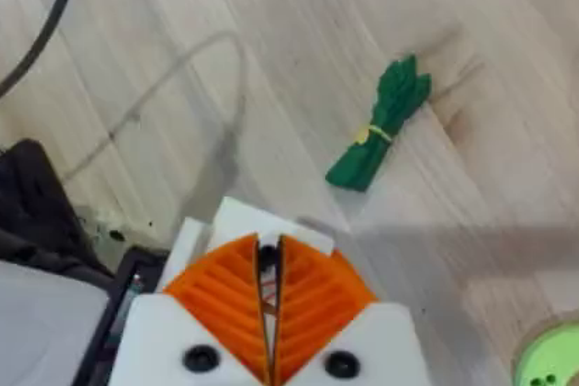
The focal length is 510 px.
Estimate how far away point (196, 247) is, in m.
0.21
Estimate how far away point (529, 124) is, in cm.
35.2
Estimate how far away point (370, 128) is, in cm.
35.5
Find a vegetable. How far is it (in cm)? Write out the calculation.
Pixel: (379, 125)
Endpoints: (337, 187), (417, 67)
Size in pixels = √((417 − 337)² + (187 − 67)²) = 144 px
True size ≈ 9.6 cm
Distance = focal length × true size ÷ size in pixels = 510 × 9.6 ÷ 144 = 34.0 cm
